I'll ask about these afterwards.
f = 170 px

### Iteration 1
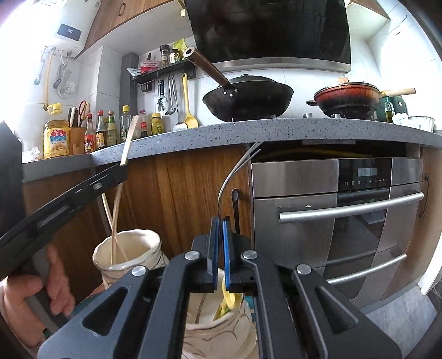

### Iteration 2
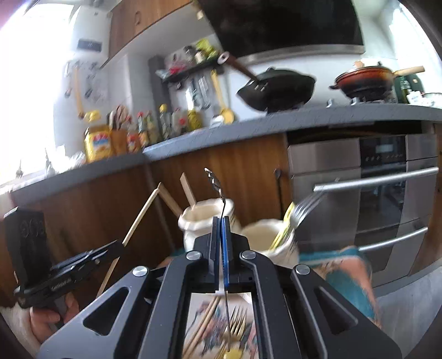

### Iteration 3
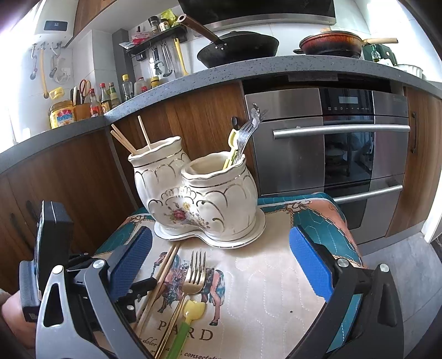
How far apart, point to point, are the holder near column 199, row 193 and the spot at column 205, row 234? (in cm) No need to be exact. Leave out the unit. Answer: 8
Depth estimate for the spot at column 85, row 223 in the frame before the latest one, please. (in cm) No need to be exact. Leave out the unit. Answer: 34
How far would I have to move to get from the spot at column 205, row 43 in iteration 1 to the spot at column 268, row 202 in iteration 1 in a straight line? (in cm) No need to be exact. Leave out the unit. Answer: 85
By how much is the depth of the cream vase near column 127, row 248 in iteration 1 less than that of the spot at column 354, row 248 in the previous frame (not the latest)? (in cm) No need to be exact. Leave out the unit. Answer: 8
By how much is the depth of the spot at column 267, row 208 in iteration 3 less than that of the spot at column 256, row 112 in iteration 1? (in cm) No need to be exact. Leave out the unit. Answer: 26
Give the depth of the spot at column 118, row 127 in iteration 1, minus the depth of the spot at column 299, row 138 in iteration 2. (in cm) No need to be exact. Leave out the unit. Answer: 48
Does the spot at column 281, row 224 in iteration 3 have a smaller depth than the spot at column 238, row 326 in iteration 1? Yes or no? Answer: No.
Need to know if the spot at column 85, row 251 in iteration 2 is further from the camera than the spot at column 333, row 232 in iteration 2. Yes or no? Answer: No.
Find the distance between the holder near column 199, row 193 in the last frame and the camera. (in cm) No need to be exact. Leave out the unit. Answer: 19
